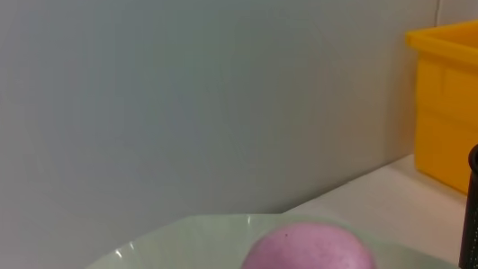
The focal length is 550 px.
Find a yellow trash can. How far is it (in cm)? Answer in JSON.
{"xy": [449, 49], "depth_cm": 40.5}
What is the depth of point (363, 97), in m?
0.445
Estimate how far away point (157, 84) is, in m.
0.330
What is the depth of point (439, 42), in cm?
41.2
